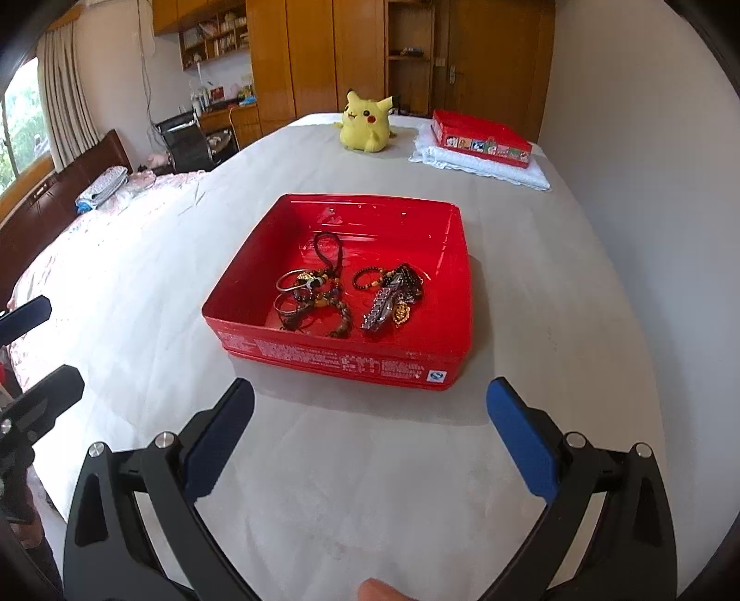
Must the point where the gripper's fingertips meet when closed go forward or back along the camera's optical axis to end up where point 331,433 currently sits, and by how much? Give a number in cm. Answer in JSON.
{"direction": "forward", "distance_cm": 10.3}

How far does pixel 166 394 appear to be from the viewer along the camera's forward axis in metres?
0.244

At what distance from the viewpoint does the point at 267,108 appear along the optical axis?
1.860m

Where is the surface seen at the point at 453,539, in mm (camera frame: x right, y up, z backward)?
(66, -193, -165)

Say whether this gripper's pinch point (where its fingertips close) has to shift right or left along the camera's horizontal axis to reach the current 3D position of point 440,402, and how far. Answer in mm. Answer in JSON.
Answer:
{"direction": "right", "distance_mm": 64}

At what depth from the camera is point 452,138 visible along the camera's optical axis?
58.7cm

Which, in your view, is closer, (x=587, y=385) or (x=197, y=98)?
(x=587, y=385)

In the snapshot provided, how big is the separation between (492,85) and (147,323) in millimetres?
2788

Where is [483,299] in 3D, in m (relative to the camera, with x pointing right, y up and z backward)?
(0.137, 0.004, -0.330)

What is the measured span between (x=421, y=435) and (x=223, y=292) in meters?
0.240

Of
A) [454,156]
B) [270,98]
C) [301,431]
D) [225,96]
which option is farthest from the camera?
[225,96]

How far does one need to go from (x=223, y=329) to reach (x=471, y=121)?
811 mm

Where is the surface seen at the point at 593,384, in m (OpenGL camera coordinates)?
(0.258, -0.094, -0.247)

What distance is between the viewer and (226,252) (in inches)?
15.56

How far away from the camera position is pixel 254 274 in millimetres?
323

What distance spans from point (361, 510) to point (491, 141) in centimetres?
75.2

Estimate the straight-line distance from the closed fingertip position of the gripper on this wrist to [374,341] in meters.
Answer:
0.167

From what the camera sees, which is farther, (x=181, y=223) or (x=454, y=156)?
(x=454, y=156)

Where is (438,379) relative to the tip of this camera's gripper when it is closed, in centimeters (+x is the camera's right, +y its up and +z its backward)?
(5.8, -3.1, -11.2)

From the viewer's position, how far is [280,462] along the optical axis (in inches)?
8.34

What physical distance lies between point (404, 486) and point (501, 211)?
0.475 metres

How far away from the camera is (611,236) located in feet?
3.197

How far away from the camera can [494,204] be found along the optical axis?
489mm

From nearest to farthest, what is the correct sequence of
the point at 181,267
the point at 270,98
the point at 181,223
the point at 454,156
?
the point at 181,267 → the point at 181,223 → the point at 454,156 → the point at 270,98

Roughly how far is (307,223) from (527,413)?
0.395 m

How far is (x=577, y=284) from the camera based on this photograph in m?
0.351

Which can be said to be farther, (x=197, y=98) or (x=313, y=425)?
(x=197, y=98)
